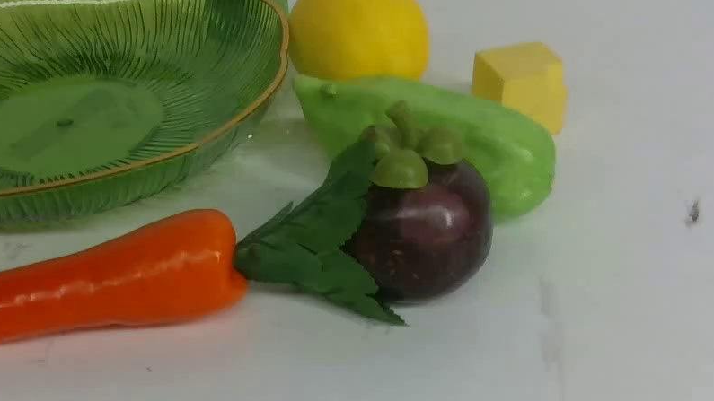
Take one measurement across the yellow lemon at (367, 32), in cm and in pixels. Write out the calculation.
Real size ≈ 7.0 cm
Endpoints: (291, 32), (427, 32)
Apparent size = 427 − 291 = 136 px
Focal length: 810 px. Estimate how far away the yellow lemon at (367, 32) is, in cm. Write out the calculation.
Depth = focal length × real size / apparent size = 810 × 7.0 / 136 = 41.7 cm
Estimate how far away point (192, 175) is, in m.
0.38
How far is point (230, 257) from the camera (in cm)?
30.4
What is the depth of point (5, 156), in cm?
41.8
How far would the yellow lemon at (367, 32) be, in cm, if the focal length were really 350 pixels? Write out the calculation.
Depth = focal length × real size / apparent size = 350 × 7.0 / 136 = 18.0 cm
